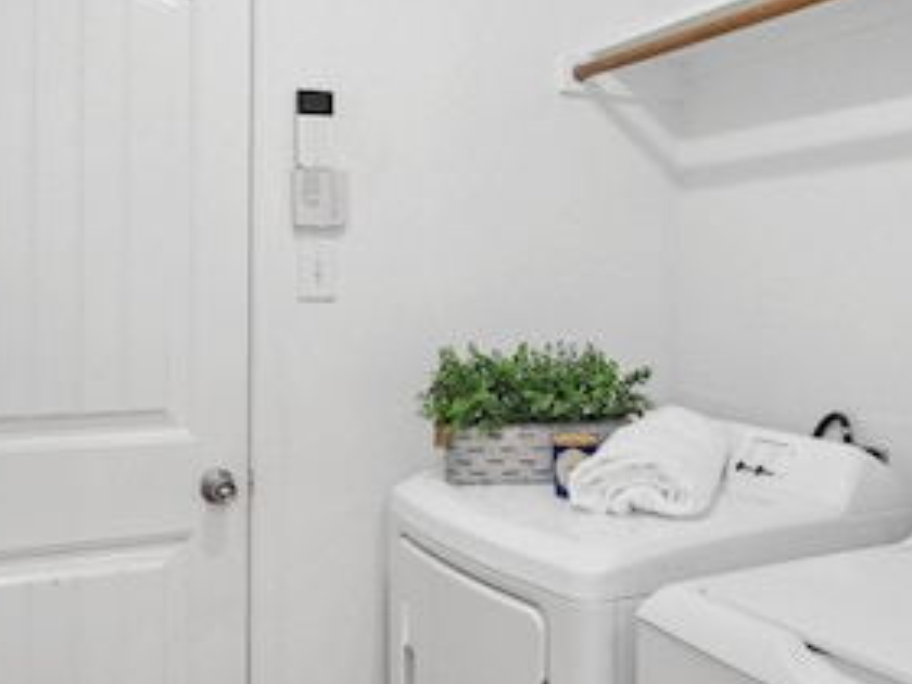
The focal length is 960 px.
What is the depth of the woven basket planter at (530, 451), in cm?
181.3
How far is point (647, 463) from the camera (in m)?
1.641
